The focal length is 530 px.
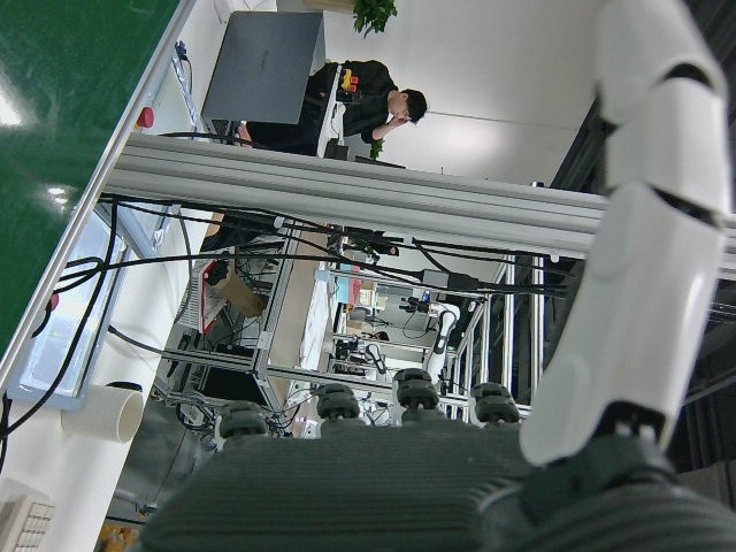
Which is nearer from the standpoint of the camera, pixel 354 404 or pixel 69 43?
pixel 354 404

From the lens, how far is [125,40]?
1.186 ft

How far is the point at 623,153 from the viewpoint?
0.08 m

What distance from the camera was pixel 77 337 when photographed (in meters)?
0.55

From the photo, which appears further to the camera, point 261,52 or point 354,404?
point 261,52

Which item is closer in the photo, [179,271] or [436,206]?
[436,206]

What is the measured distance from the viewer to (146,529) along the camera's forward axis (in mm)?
78

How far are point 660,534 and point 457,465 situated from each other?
3.6 centimetres

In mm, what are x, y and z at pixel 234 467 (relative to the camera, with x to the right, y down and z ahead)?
(-23, 32, 92)

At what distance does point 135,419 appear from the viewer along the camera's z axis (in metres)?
0.89

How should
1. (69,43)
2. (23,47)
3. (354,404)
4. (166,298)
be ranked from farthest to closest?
(166,298)
(69,43)
(23,47)
(354,404)

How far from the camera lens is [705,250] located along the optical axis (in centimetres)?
7.2

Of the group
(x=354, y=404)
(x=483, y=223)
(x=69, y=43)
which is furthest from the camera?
(x=483, y=223)

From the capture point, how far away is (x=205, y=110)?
46.65 inches

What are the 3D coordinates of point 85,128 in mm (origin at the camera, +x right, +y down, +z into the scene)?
(-176, -94, 331)

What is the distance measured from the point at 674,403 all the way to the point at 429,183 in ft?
1.54

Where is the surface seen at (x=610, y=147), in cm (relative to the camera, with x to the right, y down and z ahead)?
(3.8, -2.1, 8.5)

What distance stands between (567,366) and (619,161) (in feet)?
0.11

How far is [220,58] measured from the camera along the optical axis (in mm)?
1228

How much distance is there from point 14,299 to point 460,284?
36.9 centimetres

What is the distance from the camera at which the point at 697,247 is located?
71mm

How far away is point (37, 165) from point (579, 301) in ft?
1.01

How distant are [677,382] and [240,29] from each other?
1366 millimetres
